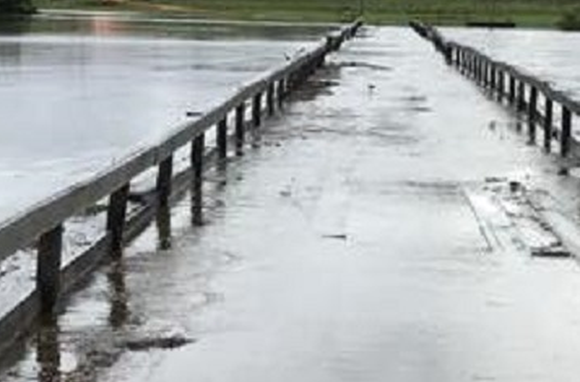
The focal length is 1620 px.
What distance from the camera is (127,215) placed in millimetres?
12850

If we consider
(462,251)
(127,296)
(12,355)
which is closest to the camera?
(12,355)

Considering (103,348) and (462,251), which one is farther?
(462,251)

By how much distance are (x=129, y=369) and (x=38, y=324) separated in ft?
4.15

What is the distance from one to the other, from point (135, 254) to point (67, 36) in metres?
53.2

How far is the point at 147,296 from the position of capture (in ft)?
31.6

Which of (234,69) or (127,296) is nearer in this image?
(127,296)

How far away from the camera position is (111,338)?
27.5ft

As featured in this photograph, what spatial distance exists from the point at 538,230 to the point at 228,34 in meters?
57.0

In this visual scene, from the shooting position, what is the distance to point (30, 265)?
36.2 ft

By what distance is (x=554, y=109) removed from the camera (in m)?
26.6

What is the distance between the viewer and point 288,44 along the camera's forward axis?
58.7 metres

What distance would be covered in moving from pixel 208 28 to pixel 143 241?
225 ft

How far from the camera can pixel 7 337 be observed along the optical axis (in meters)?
8.20

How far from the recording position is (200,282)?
10.1m

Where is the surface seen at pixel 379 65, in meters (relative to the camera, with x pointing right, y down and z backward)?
(2.49, -3.48, -45.17)

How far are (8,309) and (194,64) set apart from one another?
33784mm

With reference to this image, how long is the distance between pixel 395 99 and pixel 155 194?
16359 millimetres

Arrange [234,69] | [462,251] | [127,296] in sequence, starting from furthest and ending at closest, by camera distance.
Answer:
[234,69] > [462,251] > [127,296]

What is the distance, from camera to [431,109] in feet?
90.5

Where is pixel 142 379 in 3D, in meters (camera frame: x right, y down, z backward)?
(-0.68, 0.87, -7.46)

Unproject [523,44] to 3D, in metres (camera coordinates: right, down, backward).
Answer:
(10.85, -6.78, -75.01)
